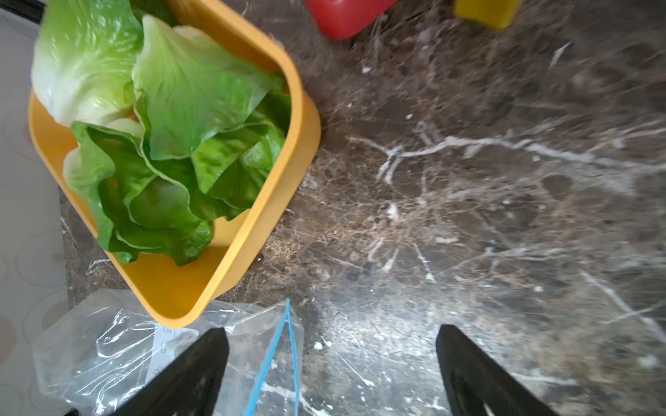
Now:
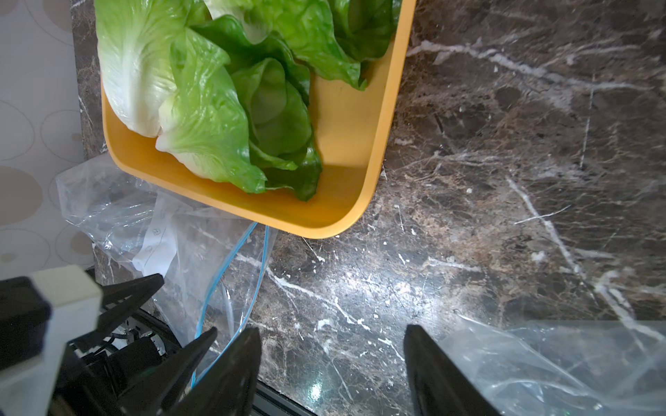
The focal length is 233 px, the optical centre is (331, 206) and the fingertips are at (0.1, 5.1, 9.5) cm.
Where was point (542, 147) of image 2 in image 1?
[614, 235]
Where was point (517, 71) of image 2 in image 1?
[561, 159]
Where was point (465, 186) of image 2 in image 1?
[532, 284]
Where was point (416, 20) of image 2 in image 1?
[435, 117]
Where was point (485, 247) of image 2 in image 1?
[576, 354]
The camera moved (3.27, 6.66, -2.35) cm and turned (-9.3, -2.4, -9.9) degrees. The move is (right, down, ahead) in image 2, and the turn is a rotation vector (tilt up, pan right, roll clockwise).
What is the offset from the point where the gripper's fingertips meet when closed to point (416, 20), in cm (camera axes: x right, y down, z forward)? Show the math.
In image 1: (435, 117)
Lens distortion: small, but non-square pixels can throw off triangulation
Estimated depth ≈ 19.7 cm
Right of the camera ≈ 7.2 cm
Down from the camera ≈ -14.7 cm
Offset = (right, down, depth) − fingertips = (7.2, -14.7, 19.7) − (0.1, 5.1, 9.5) = (7.1, -19.8, 10.2) cm
If I closed now, would that point be between the fingertips? no
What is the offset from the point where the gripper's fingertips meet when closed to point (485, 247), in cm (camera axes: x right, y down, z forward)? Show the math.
In image 1: (576, 354)
Lens distortion: small
Corrected for the turn = (576, 354) rotated by (9.3, 2.4, 9.9) degrees = (547, 347)
Disparity in y = 347 − 247 = 100 px
Pixels from centre = 347 − 206 = 141 px
Depth = (focal length × move down − pixels from centre × move ahead) / disparity = (233 × 6.66 − 141 × (-2.35)) / 100 = (1551.78 − (-331.35)) / 100 = 1883.13 / 100 = 18.8 cm
Right of the camera ≈ 12.4 cm
Down from the camera ≈ 3.1 cm
Offset = (right, down, depth) − fingertips = (12.4, 3.1, 18.8) − (0.1, 5.1, 9.5) = (12.3, -2.0, 9.3) cm
If I closed now, would that point be between the fingertips? no
